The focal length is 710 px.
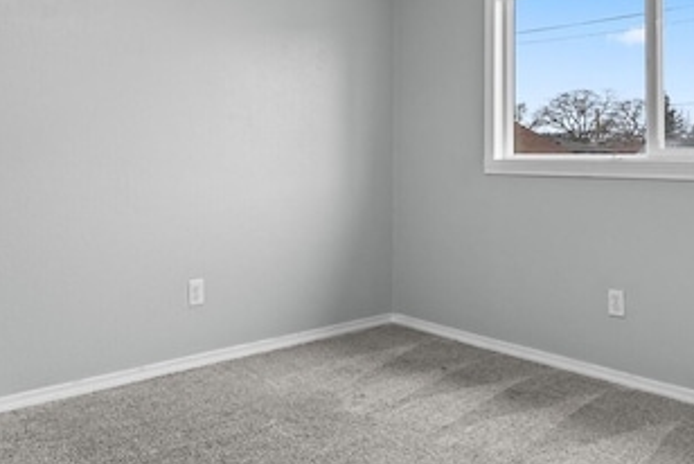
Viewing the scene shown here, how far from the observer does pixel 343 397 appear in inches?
119

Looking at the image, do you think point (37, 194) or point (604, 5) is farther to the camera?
point (604, 5)

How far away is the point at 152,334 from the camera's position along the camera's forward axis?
3.20 meters

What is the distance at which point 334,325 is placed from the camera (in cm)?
402

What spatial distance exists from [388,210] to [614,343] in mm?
1455

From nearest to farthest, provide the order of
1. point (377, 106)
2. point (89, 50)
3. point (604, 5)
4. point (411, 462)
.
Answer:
point (411, 462), point (89, 50), point (604, 5), point (377, 106)

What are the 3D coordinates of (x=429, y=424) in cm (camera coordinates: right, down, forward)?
(30, 71, 275)

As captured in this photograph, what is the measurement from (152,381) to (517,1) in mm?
2586

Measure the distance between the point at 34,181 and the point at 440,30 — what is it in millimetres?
2301

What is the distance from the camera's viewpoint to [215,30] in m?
3.31

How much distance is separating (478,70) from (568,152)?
627mm

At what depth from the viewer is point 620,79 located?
3362 mm

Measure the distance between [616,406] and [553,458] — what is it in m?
0.65

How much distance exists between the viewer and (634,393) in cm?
318

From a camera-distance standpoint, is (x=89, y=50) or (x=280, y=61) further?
(x=280, y=61)

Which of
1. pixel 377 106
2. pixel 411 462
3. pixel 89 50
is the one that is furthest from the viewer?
pixel 377 106

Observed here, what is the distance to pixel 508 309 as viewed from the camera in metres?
3.71

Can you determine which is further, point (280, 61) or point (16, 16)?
point (280, 61)

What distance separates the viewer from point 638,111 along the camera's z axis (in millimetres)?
3297

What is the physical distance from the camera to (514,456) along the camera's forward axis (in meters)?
2.49

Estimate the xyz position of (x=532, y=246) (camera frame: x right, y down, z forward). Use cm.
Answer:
(90, 6, 359)

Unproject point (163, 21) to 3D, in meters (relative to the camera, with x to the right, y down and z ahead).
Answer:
(-0.83, -0.95, 3.10)

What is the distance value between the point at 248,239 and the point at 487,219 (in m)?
1.24
